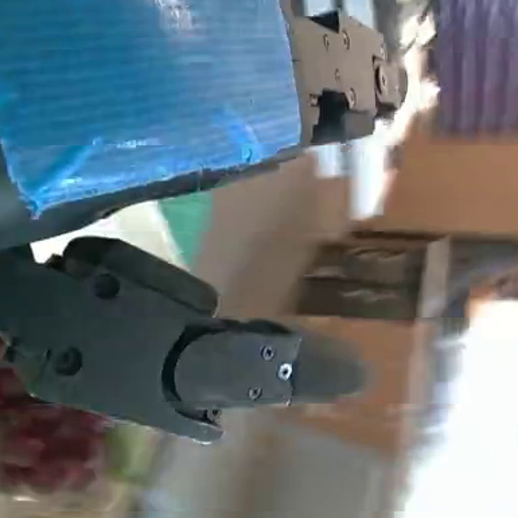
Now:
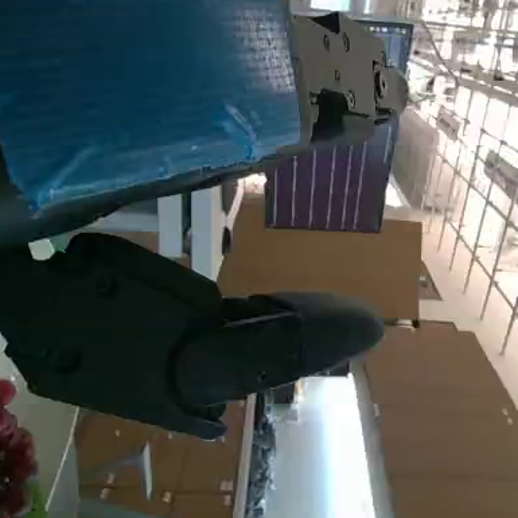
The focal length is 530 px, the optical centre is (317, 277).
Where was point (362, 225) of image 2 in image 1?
out of view
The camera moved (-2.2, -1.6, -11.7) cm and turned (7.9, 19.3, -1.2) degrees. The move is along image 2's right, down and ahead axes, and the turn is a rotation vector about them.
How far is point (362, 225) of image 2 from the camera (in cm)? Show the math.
In image 1: out of view, so can't triangulate
Depth by eye ≈ 156.4 cm
